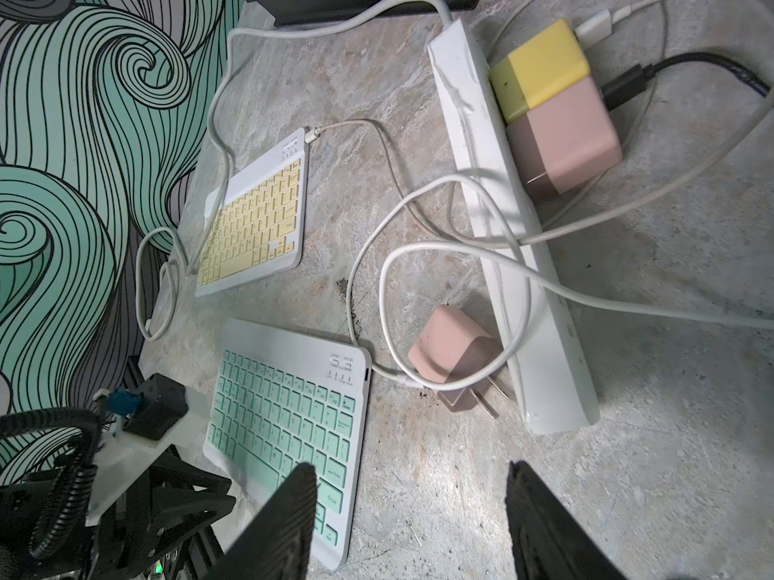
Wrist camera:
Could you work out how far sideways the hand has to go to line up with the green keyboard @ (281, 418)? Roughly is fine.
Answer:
12 cm left
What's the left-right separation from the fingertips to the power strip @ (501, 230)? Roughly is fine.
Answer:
4 cm right
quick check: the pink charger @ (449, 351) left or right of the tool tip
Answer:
Right
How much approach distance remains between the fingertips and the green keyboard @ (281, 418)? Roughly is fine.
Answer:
16 cm
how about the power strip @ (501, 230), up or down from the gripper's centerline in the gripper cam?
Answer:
Up
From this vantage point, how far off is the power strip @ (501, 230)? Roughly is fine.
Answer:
16 cm
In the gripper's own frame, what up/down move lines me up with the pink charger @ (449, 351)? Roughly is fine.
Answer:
2 cm down
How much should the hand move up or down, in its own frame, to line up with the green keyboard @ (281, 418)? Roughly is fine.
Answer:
15 cm down
